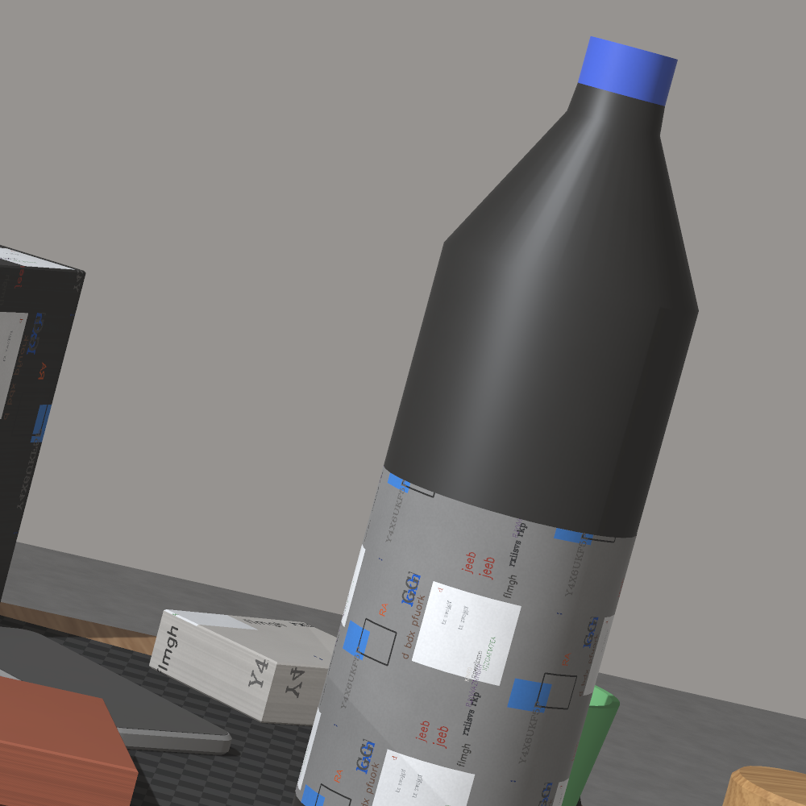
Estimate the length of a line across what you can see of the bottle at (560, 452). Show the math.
Physical span ≈ 8.7 cm
Endpoints: (399, 409), (652, 477)
Span in pixels = sqrt((652 - 399)^2 + (477 - 409)^2) = 262 px
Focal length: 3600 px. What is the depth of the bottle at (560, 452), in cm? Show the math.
Distance = focal length * physical span / span in pixels = 3600 * 8.7 / 262 = 119.5 cm
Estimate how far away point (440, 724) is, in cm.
117.1
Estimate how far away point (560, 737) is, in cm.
118.9
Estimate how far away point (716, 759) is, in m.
5.66
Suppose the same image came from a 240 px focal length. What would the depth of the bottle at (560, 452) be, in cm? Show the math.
Distance = focal length * physical span / span in pixels = 240 * 8.7 / 262 = 8.0 cm
